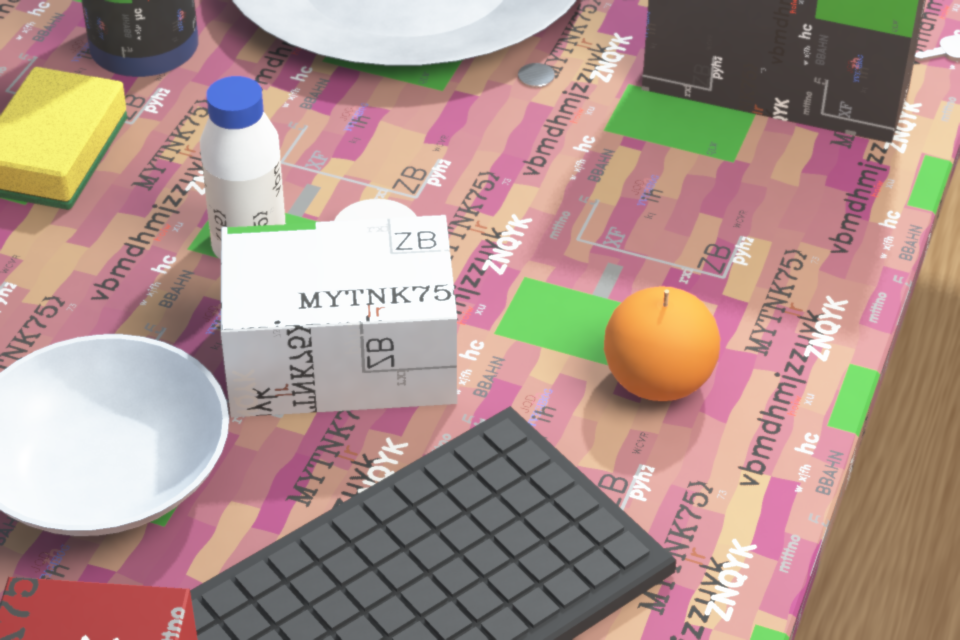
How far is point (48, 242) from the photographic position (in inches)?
46.95

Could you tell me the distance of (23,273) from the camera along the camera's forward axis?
1.17 meters

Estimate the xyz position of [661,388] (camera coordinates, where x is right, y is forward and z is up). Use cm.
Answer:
(9.4, 107.7, -3.6)

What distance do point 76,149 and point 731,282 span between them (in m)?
0.39

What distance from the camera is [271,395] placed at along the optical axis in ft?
3.56

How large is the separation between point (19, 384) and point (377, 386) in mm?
186

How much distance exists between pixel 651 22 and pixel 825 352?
0.25 meters

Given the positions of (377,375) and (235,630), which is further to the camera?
(377,375)

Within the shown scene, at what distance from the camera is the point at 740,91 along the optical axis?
1.27 metres

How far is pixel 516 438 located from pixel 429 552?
0.09 m

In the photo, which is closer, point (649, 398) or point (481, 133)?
point (649, 398)

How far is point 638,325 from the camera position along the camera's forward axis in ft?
3.52

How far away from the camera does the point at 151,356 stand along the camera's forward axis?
1092 mm

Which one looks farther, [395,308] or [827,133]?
[827,133]

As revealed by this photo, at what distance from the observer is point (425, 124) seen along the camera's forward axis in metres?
1.27

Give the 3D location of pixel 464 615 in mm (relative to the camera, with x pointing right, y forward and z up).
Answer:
(-7, 983, -140)

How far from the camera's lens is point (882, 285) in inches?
46.05
